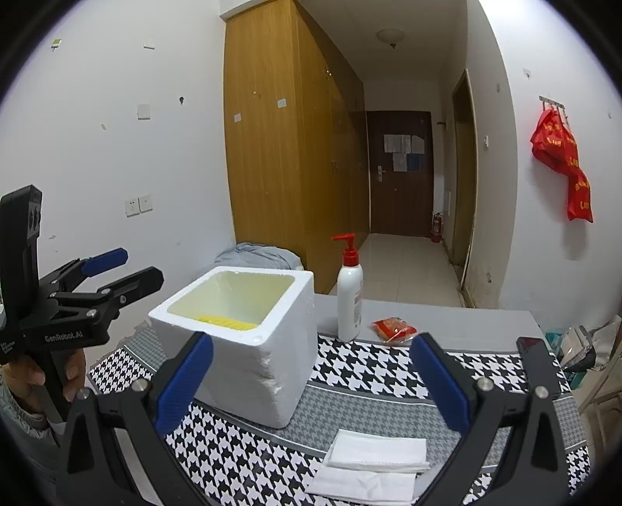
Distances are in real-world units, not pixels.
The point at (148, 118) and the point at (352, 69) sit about two hundred seventy-seven centimetres from each other.
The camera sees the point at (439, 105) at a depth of two hundred sixty-seven centimetres.
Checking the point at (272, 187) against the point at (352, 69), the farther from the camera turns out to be the point at (352, 69).
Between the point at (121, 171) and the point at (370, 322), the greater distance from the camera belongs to the point at (121, 171).
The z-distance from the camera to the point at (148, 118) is eighty-nine centimetres.
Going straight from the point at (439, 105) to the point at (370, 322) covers three hundred eighty-six centimetres.
